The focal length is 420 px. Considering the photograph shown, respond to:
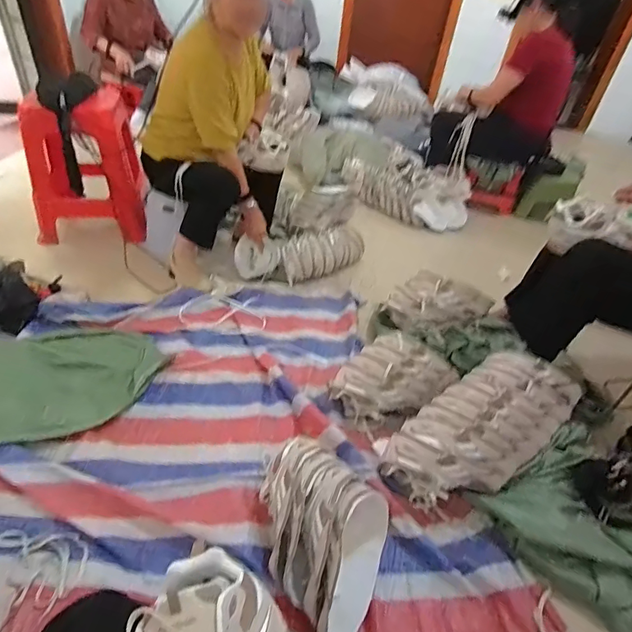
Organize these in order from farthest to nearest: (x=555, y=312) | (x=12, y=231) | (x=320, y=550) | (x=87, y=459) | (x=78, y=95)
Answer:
(x=12, y=231) > (x=78, y=95) > (x=555, y=312) > (x=87, y=459) > (x=320, y=550)

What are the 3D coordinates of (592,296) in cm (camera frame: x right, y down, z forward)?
(68.9, -4.8, 106.0)

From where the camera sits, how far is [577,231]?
3.464 feet

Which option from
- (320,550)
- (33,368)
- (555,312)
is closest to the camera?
(320,550)

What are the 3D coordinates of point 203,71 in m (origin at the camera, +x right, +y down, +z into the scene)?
(-0.318, -0.691, 1.165)

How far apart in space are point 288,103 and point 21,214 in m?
1.62

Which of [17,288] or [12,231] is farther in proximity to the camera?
[12,231]

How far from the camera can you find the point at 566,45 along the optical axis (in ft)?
5.75

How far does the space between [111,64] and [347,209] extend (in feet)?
5.76

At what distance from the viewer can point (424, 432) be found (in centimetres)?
89.6

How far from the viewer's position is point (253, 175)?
1.42 m

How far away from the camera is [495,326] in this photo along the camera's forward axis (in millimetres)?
1235

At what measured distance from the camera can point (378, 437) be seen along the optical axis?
3.383 feet

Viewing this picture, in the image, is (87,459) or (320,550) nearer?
(320,550)

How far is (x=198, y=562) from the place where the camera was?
477 millimetres

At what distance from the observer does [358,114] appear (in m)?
2.59

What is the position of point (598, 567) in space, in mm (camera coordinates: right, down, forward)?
(510, 456, 773)

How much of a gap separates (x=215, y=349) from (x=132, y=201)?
73.0 centimetres

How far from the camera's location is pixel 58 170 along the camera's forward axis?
4.654 feet

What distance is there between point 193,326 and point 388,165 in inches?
55.90

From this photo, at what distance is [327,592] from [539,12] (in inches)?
86.56

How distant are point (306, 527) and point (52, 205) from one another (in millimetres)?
1392

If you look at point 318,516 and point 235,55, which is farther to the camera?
point 235,55
